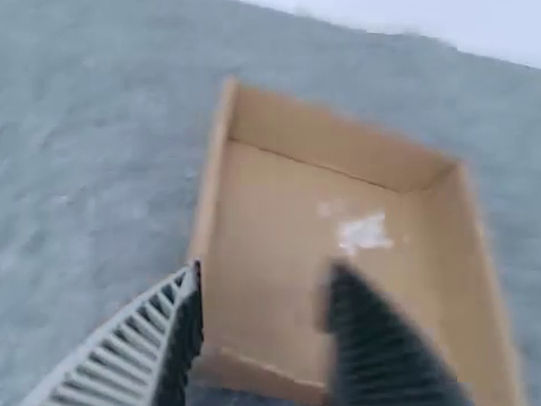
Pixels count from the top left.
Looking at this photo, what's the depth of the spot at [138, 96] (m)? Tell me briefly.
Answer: 0.30 m.
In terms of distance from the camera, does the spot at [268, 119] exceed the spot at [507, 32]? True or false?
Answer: false
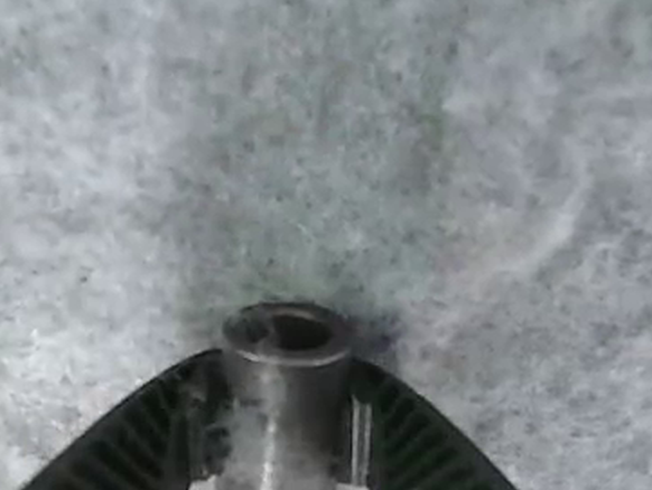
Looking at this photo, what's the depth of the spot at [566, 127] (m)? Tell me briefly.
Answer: 0.10 m.
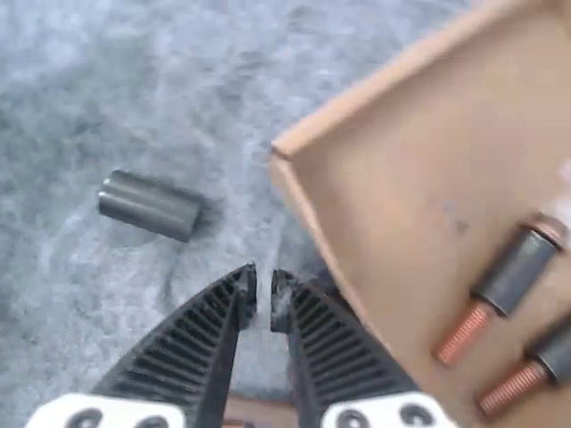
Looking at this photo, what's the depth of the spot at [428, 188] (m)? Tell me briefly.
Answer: 0.17 m.
